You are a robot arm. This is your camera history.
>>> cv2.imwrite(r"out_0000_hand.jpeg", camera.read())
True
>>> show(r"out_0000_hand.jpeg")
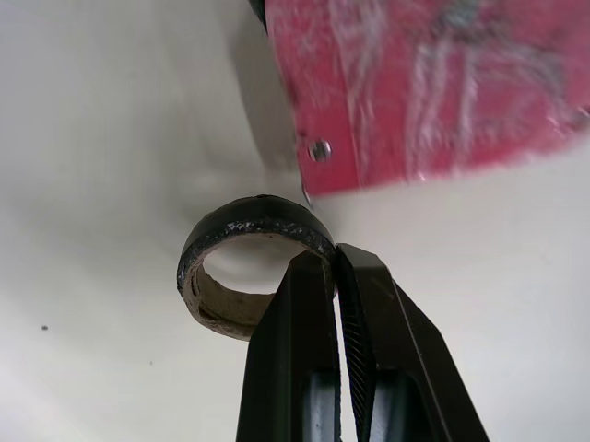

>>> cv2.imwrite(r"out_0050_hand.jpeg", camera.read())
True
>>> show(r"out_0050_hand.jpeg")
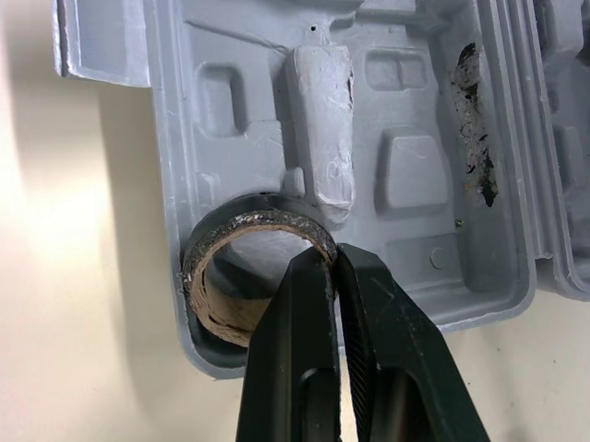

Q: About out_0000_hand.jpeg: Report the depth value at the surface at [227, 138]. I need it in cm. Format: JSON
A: {"value_cm": 8.9}
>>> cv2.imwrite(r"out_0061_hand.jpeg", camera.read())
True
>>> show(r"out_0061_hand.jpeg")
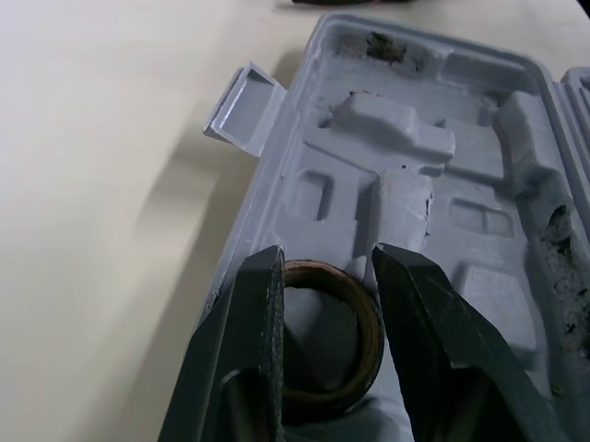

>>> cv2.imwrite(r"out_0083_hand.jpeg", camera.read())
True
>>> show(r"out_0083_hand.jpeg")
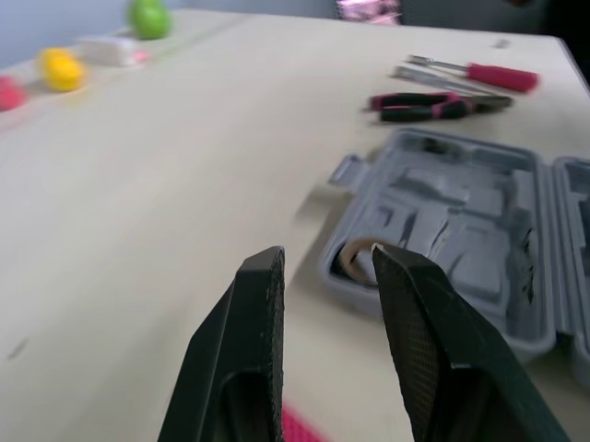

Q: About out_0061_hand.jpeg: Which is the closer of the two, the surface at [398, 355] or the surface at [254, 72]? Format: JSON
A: {"value": "surface at [398, 355]"}
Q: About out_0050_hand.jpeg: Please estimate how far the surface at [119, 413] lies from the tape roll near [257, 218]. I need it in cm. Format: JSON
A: {"value_cm": 6.6}
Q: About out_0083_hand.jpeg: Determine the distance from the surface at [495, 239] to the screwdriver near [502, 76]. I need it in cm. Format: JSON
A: {"value_cm": 30.5}
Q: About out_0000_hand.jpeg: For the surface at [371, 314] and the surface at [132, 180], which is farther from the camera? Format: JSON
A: {"value": "surface at [132, 180]"}
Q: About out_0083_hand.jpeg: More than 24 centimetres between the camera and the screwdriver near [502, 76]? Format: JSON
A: {"value": true}
